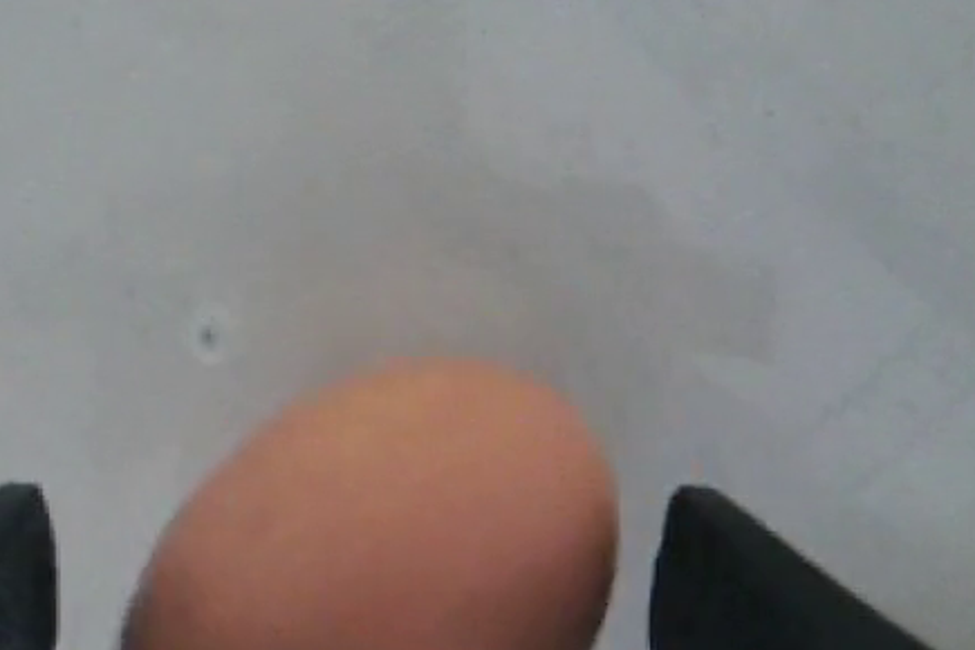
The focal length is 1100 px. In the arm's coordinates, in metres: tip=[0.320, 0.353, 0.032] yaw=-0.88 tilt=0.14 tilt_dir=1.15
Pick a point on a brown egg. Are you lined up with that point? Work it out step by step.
Brown egg: pixel (368, 608)
Spot straight below the gripper: (364, 563)
Gap right in the picture ≈ 0.001 m
Gap up in the picture ≈ 0.004 m
Picture right, in the arm's axes = (cos(yaw), sin(yaw)) = (cos(-0.88), sin(-0.88)) = (0.637, -0.771)
Picture up, in the arm's axes = (-sin(yaw), cos(yaw)) = (0.771, 0.637)
Move = gap right * picture right + gap up * picture up = 0.001 * (0.637, -0.771) + 0.004 * (0.771, 0.637) = (0.004, 0.002) m
New position = tip + move = (0.320, 0.353) + (0.004, 0.002) = (0.324, 0.355) m
Distance to move = sqrt(0.004^2 + 0.002^2) = 0.004 m
Lined up (within 0.02 m)? 0.004 < 0.02, so yes
